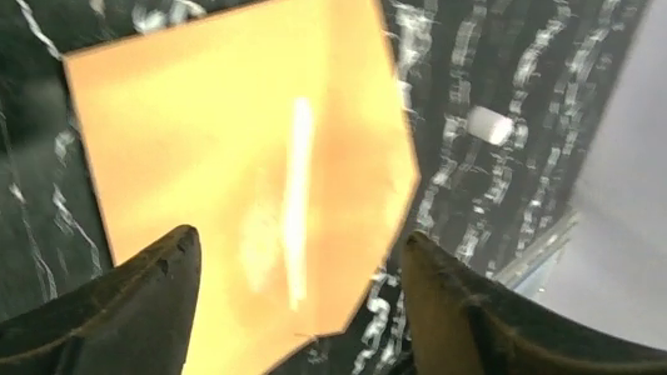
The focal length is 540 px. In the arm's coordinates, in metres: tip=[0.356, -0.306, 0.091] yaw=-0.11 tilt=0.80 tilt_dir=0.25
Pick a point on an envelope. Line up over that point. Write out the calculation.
Envelope: at (240, 111)
Going straight down, the gripper lands at: (158, 137)
Offset right in the picture ≈ 0.036 m
Offset up in the picture ≈ -0.004 m
Picture right, in the arm's axes = (cos(yaw), sin(yaw)) = (cos(-0.11), sin(-0.11)) = (0.994, -0.110)
Picture up, in the arm's axes = (-sin(yaw), cos(yaw)) = (0.110, 0.994)
Move = offset right × picture right + offset up × picture up = 0.036 × (0.994, -0.110) + (-0.004) × (0.110, 0.994) = (0.035, -0.008) m
Target = tip + move = (0.356, -0.306) + (0.035, -0.008) = (0.391, -0.314) m
Distance to move = √(0.035² + (-0.008)²) = 0.036 m
Lined up to begin with (within 0.02 m)? 0.036 ≥ 0.02, so no
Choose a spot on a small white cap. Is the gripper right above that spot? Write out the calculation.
Small white cap: at (491, 126)
Going straight down, the gripper lands at: (158, 137)
Offset right in the picture ≈ 0.223 m
Offset up in the picture ≈ -0.080 m (measured parallel to the ground, though from here the point appears above the landing spot)
Picture right, in the arm's axes = (cos(yaw), sin(yaw)) = (cos(-0.11), sin(-0.11)) = (0.994, -0.110)
Picture up, in the arm's axes = (-sin(yaw), cos(yaw)) = (0.110, 0.994)
Move = offset right × picture right + offset up × picture up = 0.223 × (0.994, -0.110) + (-0.080) × (0.110, 0.994) = (0.213, -0.104) m
Target = tip + move = (0.356, -0.306) + (0.213, -0.104) = (0.569, -0.410) m
Distance to move = √(0.213² + (-0.104)²) = 0.237 m
Lined up (within 0.02 m)? 0.237 ≥ 0.02, so no
